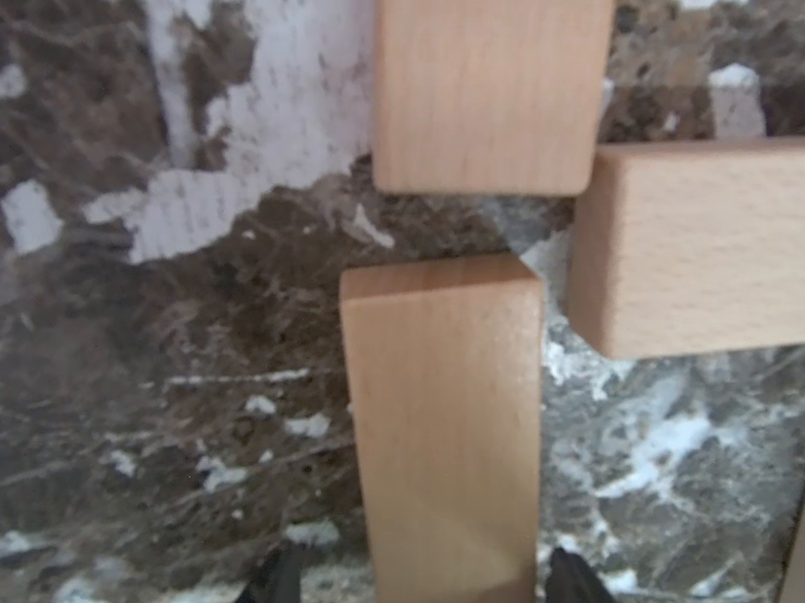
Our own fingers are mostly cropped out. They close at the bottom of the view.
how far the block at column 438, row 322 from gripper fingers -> 53 millimetres
